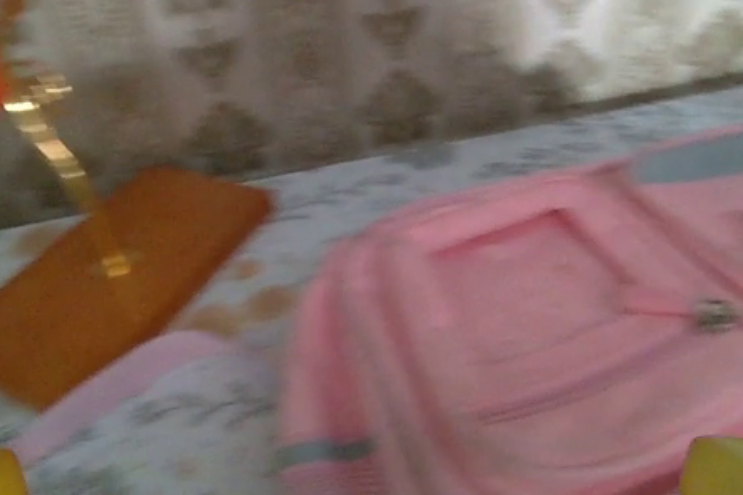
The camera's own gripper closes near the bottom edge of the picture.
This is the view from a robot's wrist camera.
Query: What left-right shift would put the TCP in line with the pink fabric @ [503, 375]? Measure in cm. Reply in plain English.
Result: The lateral move that lines the hand up with the pink fabric @ [503, 375] is 5.9 cm right.
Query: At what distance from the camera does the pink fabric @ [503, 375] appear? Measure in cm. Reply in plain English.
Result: The pink fabric @ [503, 375] is at a depth of 24.5 cm.
